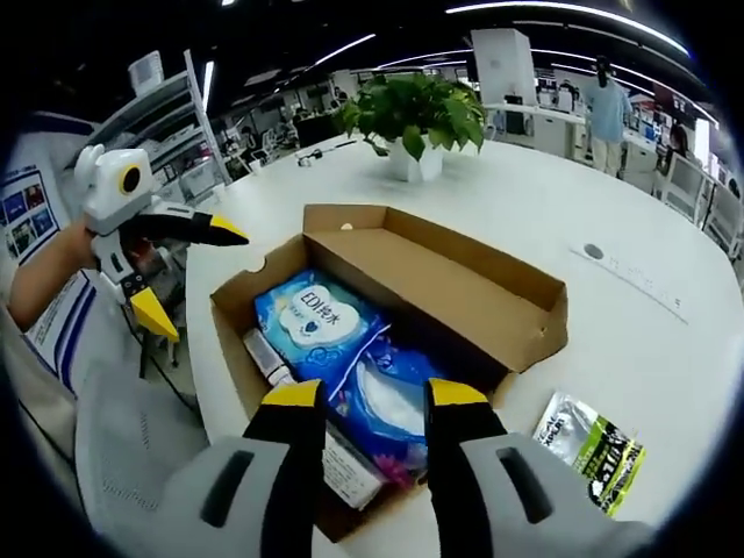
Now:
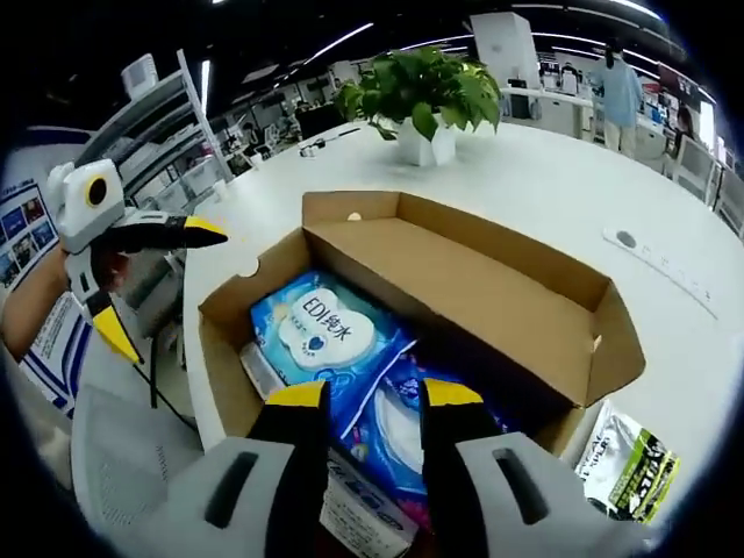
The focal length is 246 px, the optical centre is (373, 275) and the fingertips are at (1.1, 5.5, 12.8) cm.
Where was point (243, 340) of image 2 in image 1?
[246, 326]
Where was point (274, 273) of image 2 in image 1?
[277, 271]
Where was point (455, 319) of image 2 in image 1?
[425, 309]
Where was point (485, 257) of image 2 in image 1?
[455, 263]
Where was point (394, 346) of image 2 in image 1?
[373, 329]
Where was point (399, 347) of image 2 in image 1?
[377, 329]
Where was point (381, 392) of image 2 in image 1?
[362, 364]
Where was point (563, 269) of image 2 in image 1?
[520, 274]
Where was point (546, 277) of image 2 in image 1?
[506, 281]
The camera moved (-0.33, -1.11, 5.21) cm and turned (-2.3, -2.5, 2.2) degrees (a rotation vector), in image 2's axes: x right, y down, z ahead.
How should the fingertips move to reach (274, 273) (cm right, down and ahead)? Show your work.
In image 1: (277, 271)
Lens distortion: too large to triangulate
Depth by eye ≈ 26.0 cm
Right of the camera ≈ -11.1 cm
Down from the camera ≈ -0.1 cm
From the fingertips = (right, down, depth) − fingertips = (-11.1, -0.1, 26.0) − (1.1, 5.5, 12.8) = (-12.2, -5.6, 13.2) cm
Between the fingers? no
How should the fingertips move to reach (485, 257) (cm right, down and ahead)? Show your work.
In image 1: (455, 263)
Lens distortion: too large to triangulate
Depth by eye ≈ 25.2 cm
Right of the camera ≈ 12.4 cm
Down from the camera ≈ -1.9 cm
From the fingertips = (right, down, depth) − fingertips = (12.4, -1.9, 25.2) − (1.1, 5.5, 12.8) = (11.3, -7.4, 12.4) cm
Between the fingers? no
